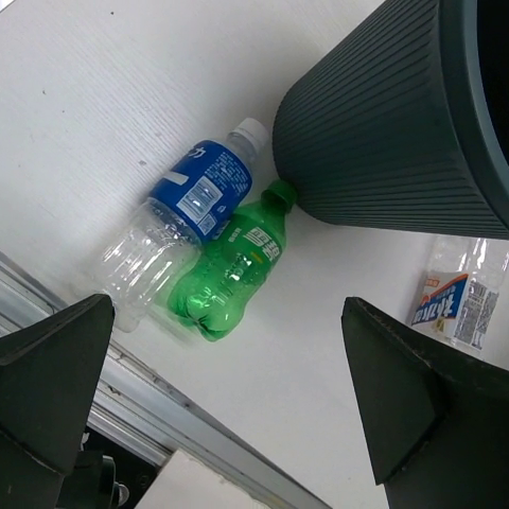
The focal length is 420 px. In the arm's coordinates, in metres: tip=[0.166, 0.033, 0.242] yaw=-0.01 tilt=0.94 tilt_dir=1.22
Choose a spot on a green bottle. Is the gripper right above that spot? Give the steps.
Green bottle: at (209, 299)
Going straight down, the gripper lands at: (133, 275)
Error right in the image ≈ 0.056 m
Error up in the image ≈ -0.020 m
Image right, in the arm's axes = (cos(yaw), sin(yaw)) = (cos(-0.01), sin(-0.01)) = (1.000, -0.010)
Image up, in the arm's axes = (-sin(yaw), cos(yaw)) = (0.010, 1.000)
Move = error right * image right + error up * image up = 0.056 * (1.000, -0.010) + (-0.020) * (0.010, 1.000) = (0.056, -0.021) m
Goal = tip + move = (0.166, 0.033) + (0.056, -0.021) = (0.222, 0.012) m
Distance to move = sqrt(0.056^2 + (-0.021)^2) = 0.060 m
Lined up (within 0.02 m)? 0.060 >= 0.02, so no
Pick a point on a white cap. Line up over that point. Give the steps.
White cap: at (251, 129)
Going straight down, the gripper lands at: (133, 275)
Error right in the image ≈ 0.100 m
Error up in the image ≈ 0.123 m
Image right, in the arm's axes = (cos(yaw), sin(yaw)) = (cos(-0.01), sin(-0.01)) = (1.000, -0.010)
Image up, in the arm's axes = (-sin(yaw), cos(yaw)) = (0.010, 1.000)
Move = error right * image right + error up * image up = 0.100 * (1.000, -0.010) + 0.123 * (0.010, 1.000) = (0.101, 0.122) m
Goal = tip + move = (0.166, 0.033) + (0.101, 0.122) = (0.267, 0.155) m
Distance to move = sqrt(0.101^2 + 0.122^2) = 0.158 m
Already lined up (within 0.02 m)? 0.158 >= 0.02, so no
